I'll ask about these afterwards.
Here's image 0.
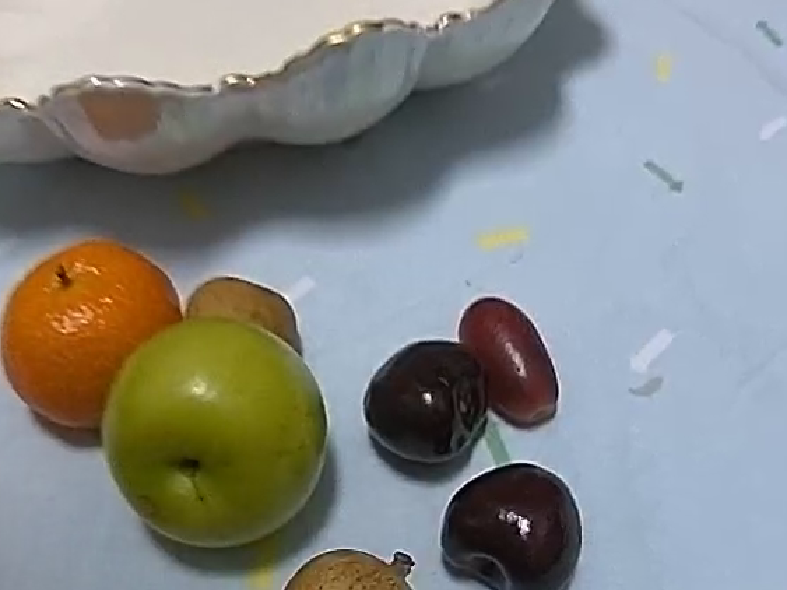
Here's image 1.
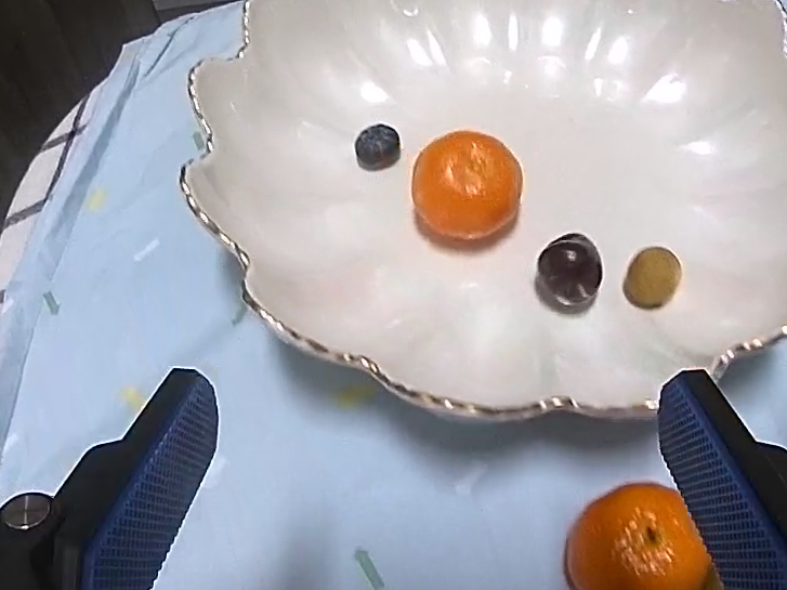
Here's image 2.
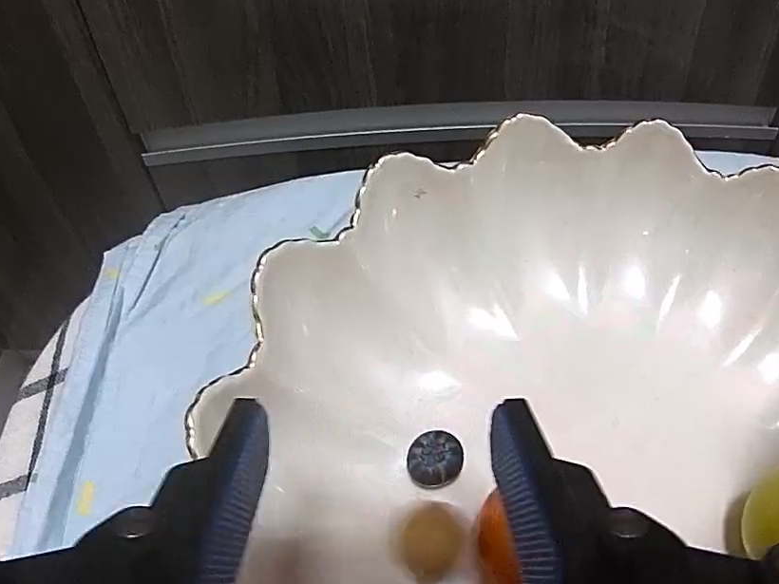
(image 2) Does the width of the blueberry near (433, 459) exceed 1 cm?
Yes

